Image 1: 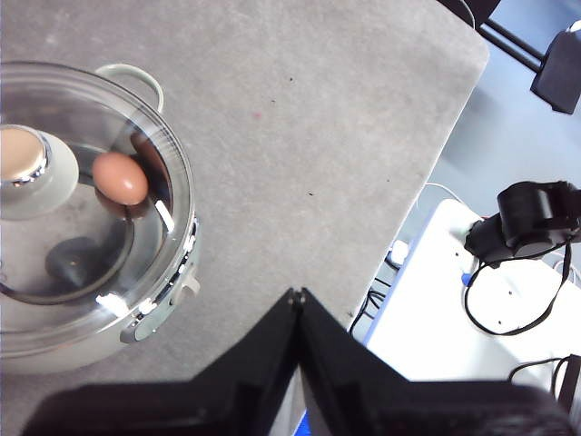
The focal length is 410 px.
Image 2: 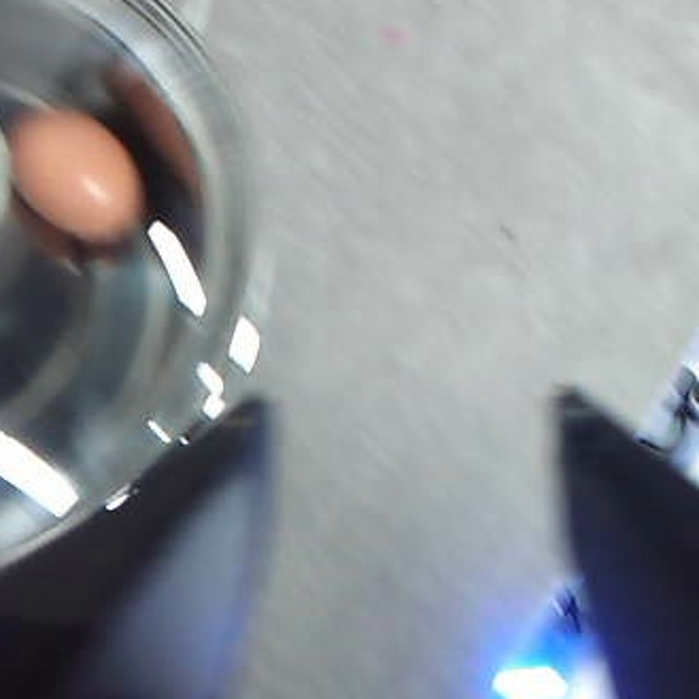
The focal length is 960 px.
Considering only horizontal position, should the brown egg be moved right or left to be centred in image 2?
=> Right
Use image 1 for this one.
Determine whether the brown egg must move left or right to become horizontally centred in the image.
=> Right
